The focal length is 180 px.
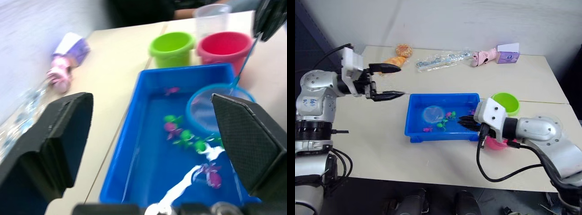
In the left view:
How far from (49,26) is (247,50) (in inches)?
26.23

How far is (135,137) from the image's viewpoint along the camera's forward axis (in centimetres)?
32.3

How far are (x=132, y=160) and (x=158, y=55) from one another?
240mm

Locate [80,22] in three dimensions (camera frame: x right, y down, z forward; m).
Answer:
(-0.280, -0.384, 0.787)

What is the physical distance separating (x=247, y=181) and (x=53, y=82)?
0.55 meters

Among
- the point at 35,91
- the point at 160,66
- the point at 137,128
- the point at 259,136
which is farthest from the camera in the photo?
the point at 35,91

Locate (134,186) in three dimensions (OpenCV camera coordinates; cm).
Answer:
(-1.3, 12.6, 27.5)

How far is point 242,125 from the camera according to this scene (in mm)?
71

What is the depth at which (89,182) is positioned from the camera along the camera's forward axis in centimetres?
29.2

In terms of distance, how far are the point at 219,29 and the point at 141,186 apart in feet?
1.37

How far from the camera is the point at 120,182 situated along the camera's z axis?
0.26 meters

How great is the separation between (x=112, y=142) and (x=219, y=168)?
0.638 feet

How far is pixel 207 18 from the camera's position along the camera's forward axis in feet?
1.43

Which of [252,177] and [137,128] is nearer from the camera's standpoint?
[252,177]

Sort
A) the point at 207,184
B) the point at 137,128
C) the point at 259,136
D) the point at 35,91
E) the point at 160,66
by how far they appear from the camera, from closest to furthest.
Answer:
the point at 259,136, the point at 207,184, the point at 137,128, the point at 160,66, the point at 35,91

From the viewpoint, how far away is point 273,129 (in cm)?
6.0

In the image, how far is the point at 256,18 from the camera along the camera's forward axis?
22.2cm

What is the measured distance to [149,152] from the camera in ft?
1.01

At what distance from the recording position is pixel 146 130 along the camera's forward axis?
0.34 m

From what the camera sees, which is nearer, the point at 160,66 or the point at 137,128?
the point at 137,128

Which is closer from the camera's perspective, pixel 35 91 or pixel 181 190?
pixel 181 190

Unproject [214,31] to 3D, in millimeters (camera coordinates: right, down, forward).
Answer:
(189, -196, 445)

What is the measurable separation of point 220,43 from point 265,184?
1.356 feet
